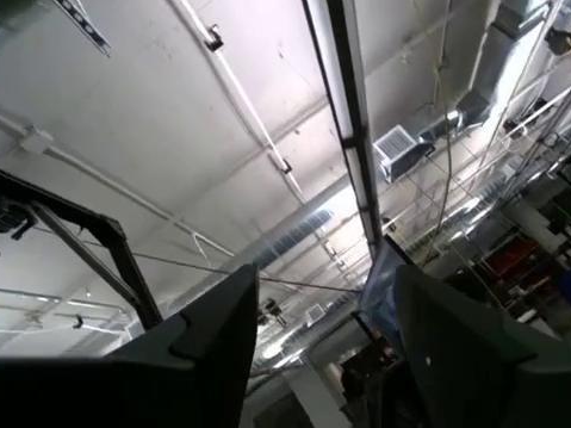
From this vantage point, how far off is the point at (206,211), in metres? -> 3.565 metres
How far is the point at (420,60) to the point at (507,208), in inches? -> 137.8 inches
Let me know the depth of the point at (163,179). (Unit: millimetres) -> 3017 millimetres
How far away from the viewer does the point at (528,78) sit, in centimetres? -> 470.9 centimetres
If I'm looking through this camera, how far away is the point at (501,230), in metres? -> 5.879 metres
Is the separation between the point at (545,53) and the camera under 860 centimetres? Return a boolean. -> true
